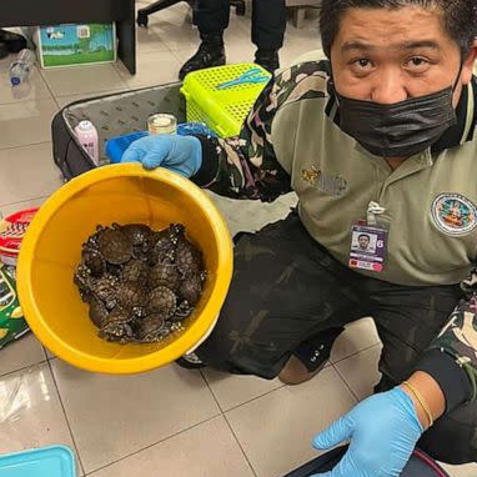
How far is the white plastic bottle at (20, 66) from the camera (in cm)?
242.4
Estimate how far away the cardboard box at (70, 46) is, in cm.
255.9
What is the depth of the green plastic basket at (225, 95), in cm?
190.4
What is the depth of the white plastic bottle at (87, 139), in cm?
174.8
